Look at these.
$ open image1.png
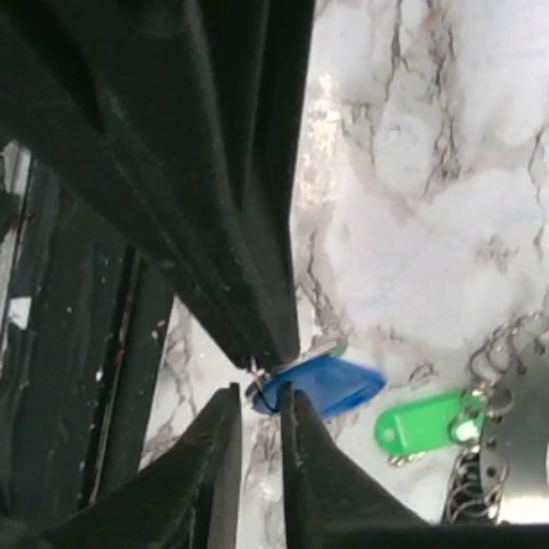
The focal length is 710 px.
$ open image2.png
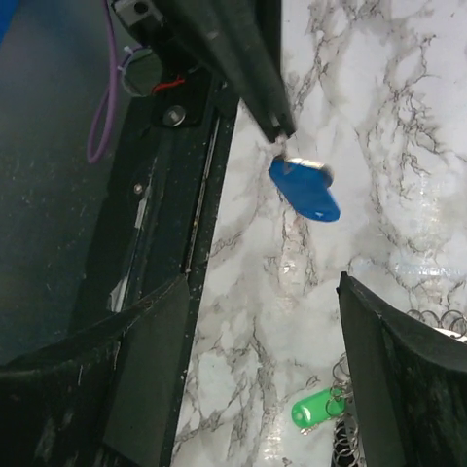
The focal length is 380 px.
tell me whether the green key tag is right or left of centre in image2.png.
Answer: Right
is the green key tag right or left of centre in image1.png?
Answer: Right
